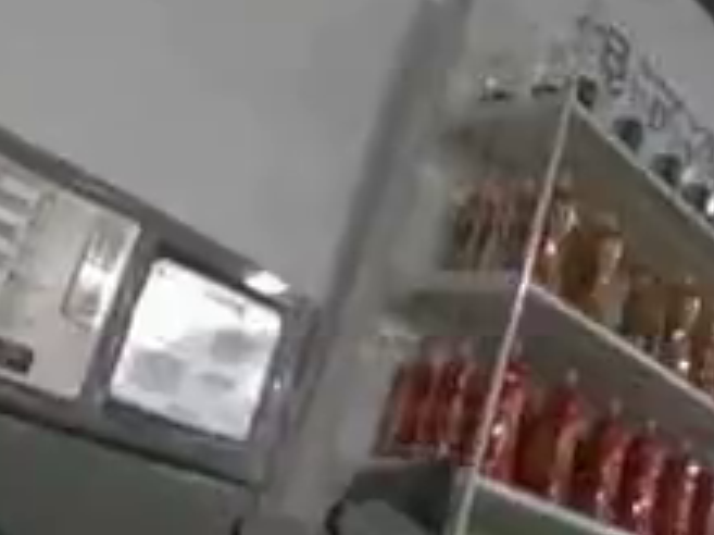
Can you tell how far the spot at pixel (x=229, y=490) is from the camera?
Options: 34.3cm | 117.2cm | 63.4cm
63.4cm

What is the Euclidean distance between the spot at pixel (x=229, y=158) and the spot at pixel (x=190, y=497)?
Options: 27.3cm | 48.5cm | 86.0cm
86.0cm

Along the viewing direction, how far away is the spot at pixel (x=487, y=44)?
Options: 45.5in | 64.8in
64.8in

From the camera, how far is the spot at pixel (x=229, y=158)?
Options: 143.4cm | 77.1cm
143.4cm

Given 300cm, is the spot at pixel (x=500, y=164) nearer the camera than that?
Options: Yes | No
Yes

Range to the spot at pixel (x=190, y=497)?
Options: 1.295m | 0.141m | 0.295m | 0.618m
0.618m

